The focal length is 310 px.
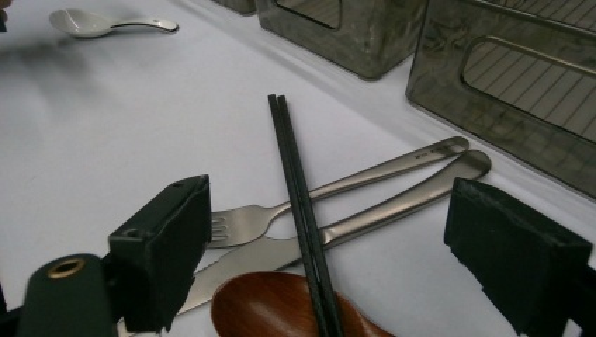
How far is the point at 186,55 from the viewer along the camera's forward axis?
0.968 feet

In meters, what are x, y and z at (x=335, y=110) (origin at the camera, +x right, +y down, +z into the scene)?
(0.027, -0.043, 0.223)

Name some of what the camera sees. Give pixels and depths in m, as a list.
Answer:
- wooden spoon [281, 309]: 0.137 m
- black chopsticks [298, 211]: 0.167 m

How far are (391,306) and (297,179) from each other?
0.08 m

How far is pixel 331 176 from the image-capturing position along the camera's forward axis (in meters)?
0.19

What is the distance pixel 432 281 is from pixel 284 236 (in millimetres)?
76

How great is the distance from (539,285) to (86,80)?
0.35 meters

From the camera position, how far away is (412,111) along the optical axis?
0.705 feet

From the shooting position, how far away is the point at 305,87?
9.58 inches

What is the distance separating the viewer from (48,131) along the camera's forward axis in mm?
247

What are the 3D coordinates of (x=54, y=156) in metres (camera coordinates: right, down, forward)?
(-0.183, -0.009, 0.227)

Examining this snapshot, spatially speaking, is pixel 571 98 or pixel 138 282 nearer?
pixel 138 282

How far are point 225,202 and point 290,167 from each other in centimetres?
4.4

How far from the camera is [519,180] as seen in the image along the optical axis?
0.17m

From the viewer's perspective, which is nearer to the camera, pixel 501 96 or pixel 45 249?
pixel 45 249

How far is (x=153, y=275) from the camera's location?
0.202ft

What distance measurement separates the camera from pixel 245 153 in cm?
20.7

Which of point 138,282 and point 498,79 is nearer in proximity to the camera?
point 138,282
